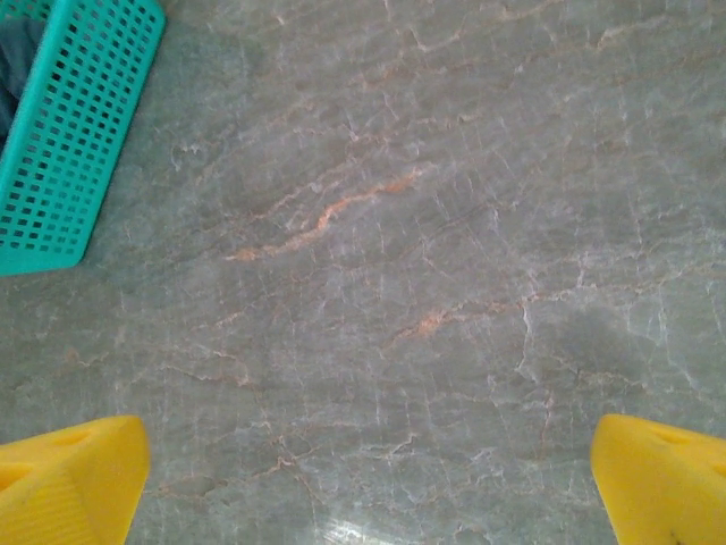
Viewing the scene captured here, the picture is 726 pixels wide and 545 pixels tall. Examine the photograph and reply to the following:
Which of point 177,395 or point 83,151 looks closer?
point 177,395

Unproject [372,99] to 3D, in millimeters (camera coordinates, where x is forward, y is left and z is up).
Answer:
(333, -4, 127)

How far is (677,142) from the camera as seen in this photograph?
0.244 meters

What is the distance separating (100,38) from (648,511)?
0.482 m

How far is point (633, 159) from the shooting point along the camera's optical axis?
0.827ft

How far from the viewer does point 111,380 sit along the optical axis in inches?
16.30

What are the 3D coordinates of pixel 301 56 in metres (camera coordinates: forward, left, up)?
(0.368, 0.056, 0.177)

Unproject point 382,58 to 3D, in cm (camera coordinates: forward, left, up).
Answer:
(33.4, -1.1, 15.9)

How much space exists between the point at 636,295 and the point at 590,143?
9.3 cm

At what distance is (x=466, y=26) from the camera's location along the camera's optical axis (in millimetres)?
308

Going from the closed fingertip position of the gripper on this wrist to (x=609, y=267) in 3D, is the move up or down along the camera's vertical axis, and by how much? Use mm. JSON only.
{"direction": "up", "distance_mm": 36}

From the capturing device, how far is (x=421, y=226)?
30.2 cm

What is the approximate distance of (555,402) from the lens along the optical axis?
253mm

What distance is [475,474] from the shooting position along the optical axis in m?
0.266

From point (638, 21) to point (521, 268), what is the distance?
16.2cm

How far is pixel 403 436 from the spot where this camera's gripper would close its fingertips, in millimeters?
210

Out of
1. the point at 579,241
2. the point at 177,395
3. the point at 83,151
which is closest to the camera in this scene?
the point at 579,241

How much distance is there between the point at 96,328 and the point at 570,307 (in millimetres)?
425

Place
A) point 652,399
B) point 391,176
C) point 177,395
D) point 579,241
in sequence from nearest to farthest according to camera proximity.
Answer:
point 652,399 → point 579,241 → point 391,176 → point 177,395

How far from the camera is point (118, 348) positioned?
41.6 cm

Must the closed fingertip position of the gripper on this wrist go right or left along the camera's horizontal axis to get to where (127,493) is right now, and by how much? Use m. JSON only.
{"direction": "left", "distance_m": 0.048}

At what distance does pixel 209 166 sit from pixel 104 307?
0.582 ft

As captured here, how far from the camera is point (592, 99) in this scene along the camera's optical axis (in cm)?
26.6

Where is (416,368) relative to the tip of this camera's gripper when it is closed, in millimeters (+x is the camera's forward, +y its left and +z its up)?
(197, -32, -30)

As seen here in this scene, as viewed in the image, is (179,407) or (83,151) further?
(83,151)

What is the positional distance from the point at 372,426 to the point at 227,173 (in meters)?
0.244

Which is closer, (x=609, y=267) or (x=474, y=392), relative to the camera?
(x=609, y=267)
